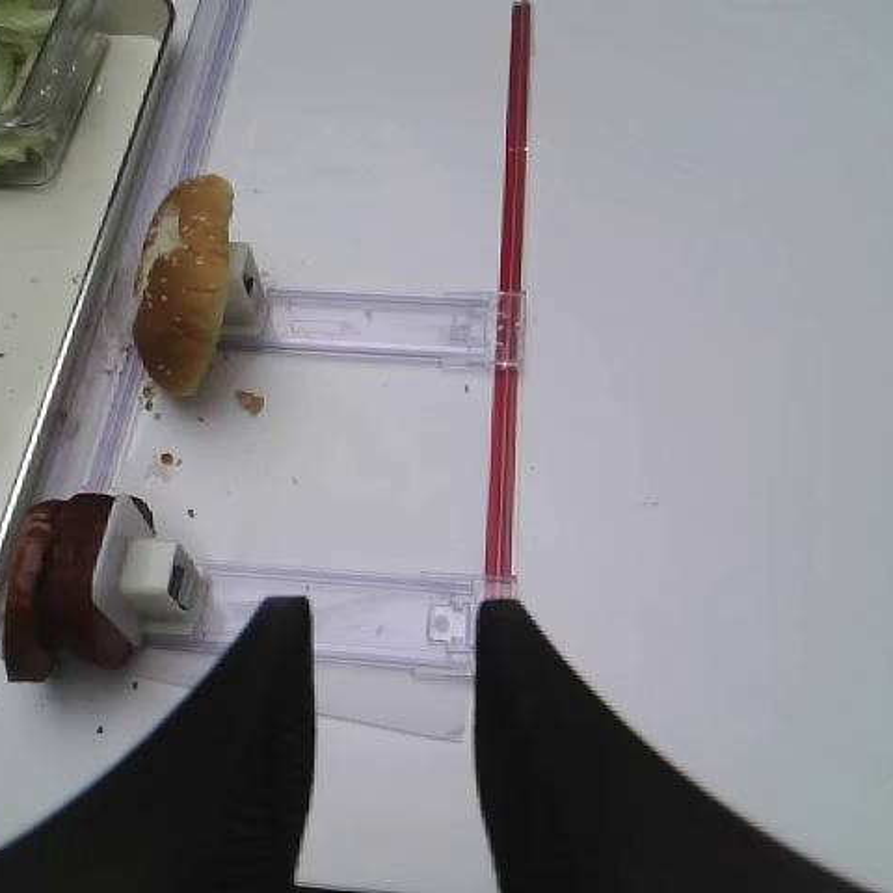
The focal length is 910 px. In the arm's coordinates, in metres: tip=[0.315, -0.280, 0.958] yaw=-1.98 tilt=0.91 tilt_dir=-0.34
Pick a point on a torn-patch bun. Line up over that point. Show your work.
Torn-patch bun: at (181, 289)
Going straight down, the gripper lands at: (438, 840)
Gap right in the picture ≈ -0.090 m
Gap up in the picture ≈ 0.178 m
Picture right, in the arm's axes = (cos(yaw), sin(yaw)) = (cos(-1.98), sin(-1.98)) = (-0.398, -0.917)
Picture up, in the arm's axes = (-sin(yaw), cos(yaw)) = (0.917, -0.398)
Move = gap right · picture right + gap up · picture up = -0.090 · (-0.398, -0.917) + 0.178 · (0.917, -0.398) = (0.199, 0.012) m
Target = tip + move = (0.315, -0.280) + (0.199, 0.012) = (0.514, -0.268) m
Length of the move = √(0.199² + 0.012²) = 0.199 m
Already lined up (within 0.02 m)? 0.199 ≥ 0.02, so no
